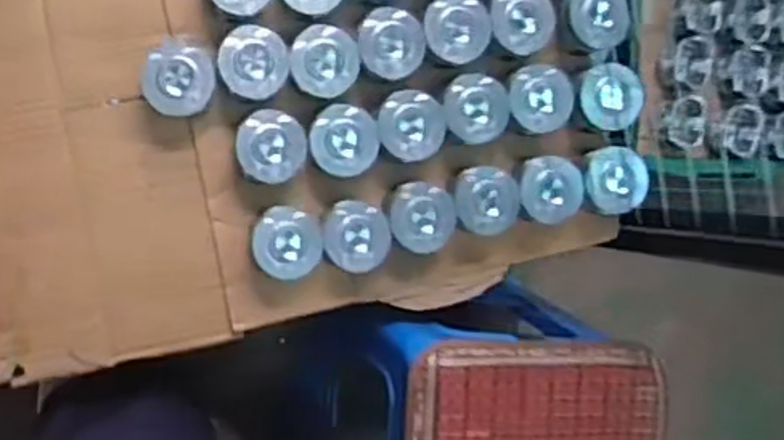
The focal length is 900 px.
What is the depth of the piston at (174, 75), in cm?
94.8
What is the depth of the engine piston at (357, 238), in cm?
98.7
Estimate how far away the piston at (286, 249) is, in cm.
96.7
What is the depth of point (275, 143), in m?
0.94
